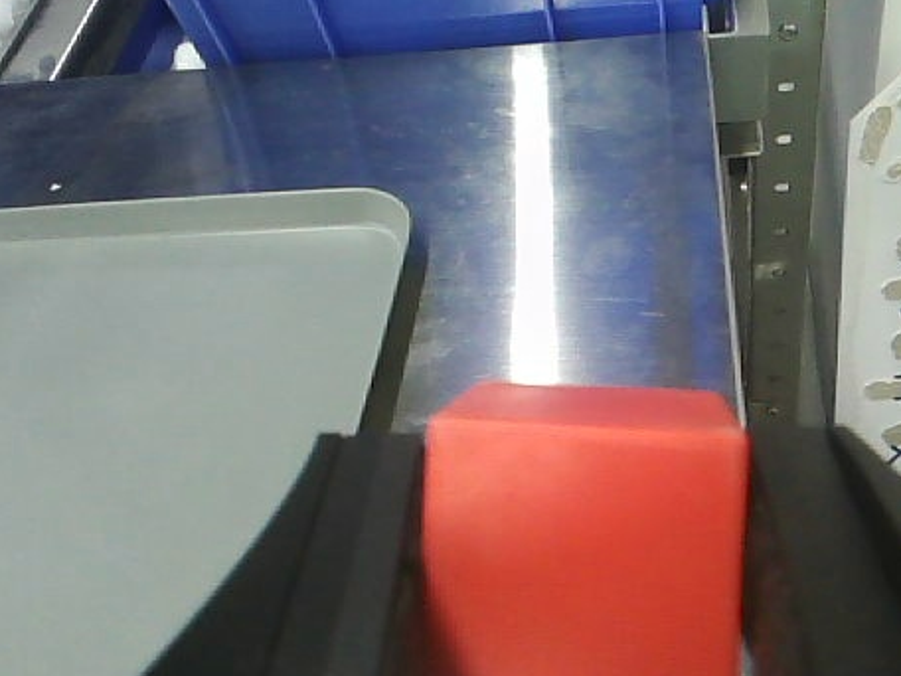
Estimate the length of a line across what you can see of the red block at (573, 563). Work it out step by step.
True size ≈ 3.2 cm
Edge pixels: (423, 561), (741, 566)
Size in the image = √((741 − 423)² + (566 − 561)²) = 318 px
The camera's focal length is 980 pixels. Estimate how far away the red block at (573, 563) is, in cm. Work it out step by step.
Depth = focal length × true size / size in the image = 980 × 3.2 / 318 = 9.9 cm
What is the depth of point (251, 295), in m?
0.45
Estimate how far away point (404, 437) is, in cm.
10.9
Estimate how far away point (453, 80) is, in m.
0.56
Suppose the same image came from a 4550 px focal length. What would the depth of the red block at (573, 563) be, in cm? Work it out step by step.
Depth = focal length × true size / size in the image = 4550 × 3.2 / 318 = 45.8 cm
